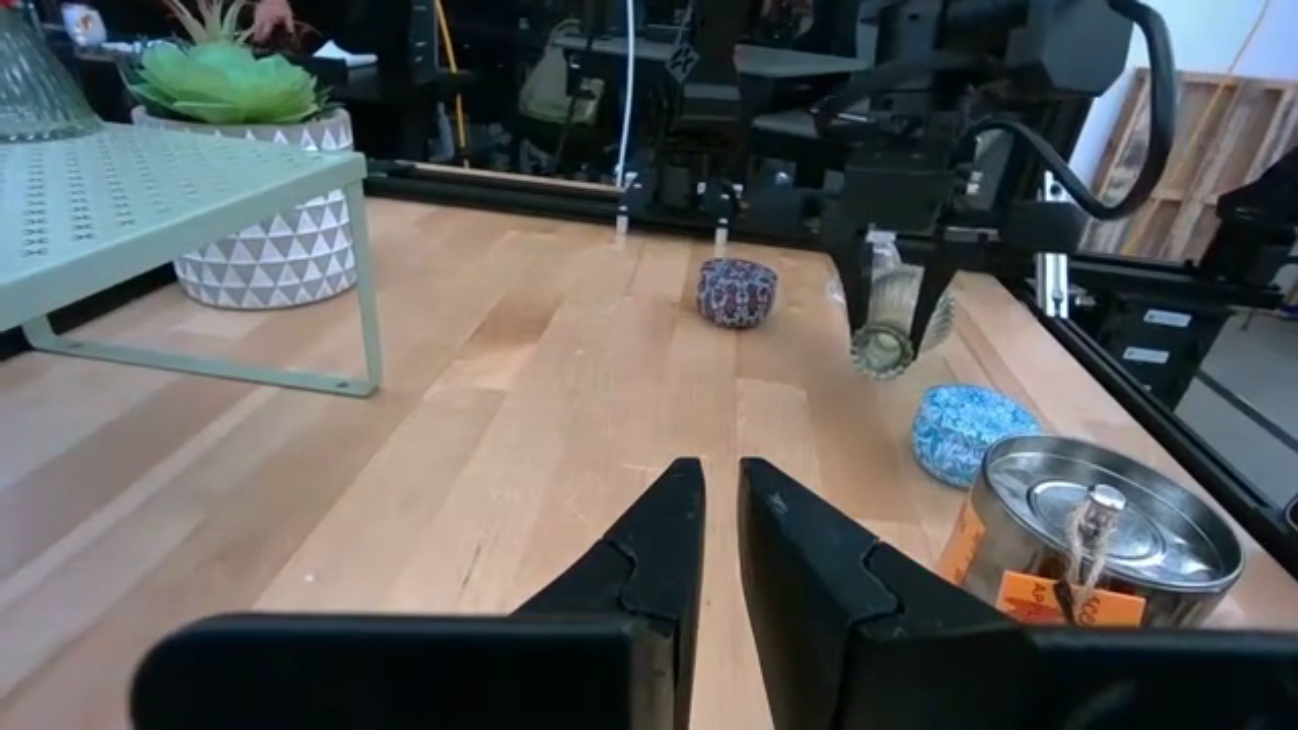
A grasp on the purple holder requires a jaw opening of about 62mm.
The depth of the purple holder is 509mm.
